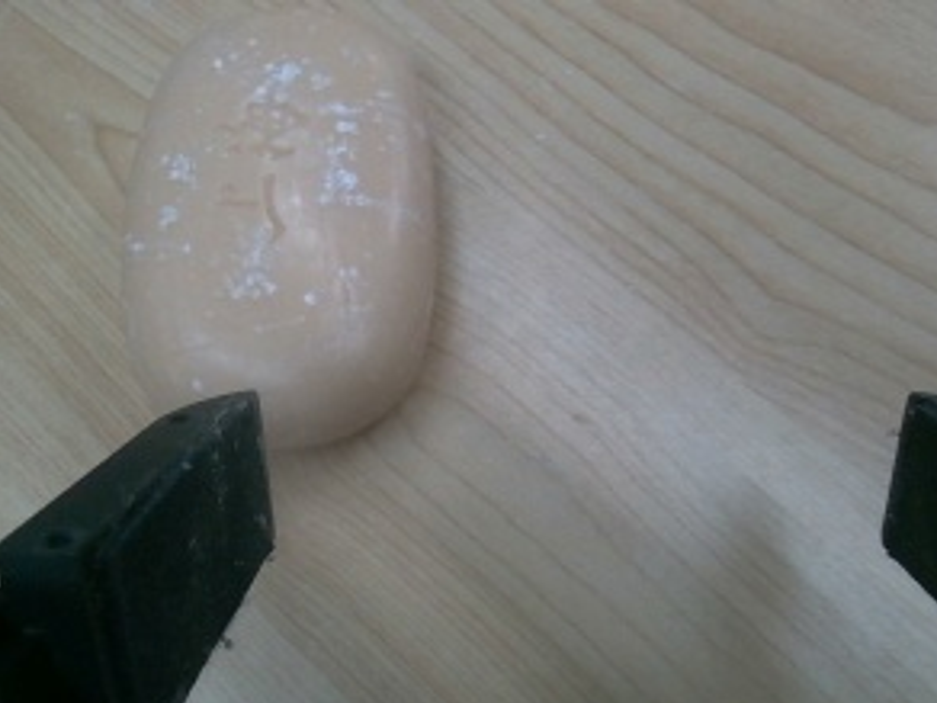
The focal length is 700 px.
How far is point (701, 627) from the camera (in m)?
0.12
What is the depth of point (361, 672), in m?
0.12
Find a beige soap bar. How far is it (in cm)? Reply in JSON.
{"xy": [280, 197], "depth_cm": 11.9}
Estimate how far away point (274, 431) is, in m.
0.12
